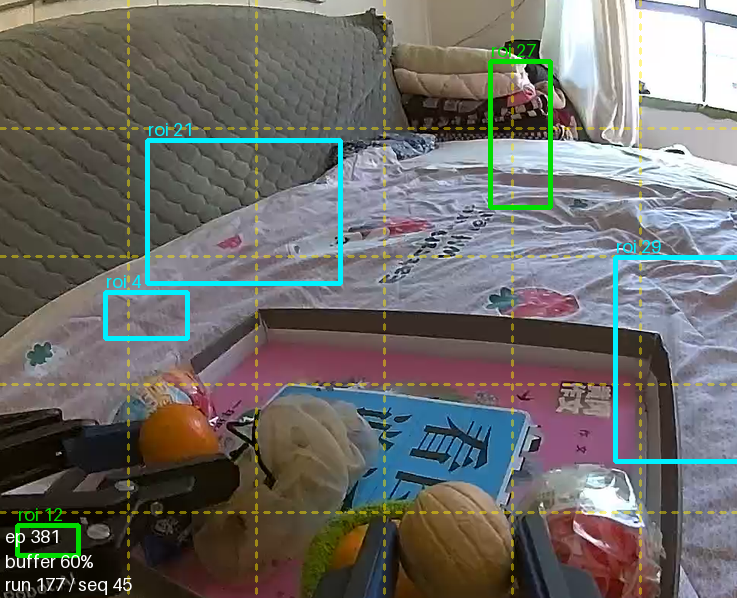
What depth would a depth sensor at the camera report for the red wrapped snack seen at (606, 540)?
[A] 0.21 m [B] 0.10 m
B

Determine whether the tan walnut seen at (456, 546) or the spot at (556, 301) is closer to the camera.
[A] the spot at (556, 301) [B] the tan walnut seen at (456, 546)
B

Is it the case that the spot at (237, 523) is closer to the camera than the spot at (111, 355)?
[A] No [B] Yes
B

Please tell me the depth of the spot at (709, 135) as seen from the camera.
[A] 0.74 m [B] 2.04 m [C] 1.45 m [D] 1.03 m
B

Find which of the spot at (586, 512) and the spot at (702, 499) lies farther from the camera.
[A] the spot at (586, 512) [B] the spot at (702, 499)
B

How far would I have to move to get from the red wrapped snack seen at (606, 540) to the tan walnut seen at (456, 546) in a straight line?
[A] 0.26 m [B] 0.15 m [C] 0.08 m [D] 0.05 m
D

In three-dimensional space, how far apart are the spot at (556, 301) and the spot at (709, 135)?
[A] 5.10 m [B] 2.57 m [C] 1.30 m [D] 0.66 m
B

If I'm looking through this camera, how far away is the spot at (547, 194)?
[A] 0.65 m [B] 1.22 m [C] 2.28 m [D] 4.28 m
A

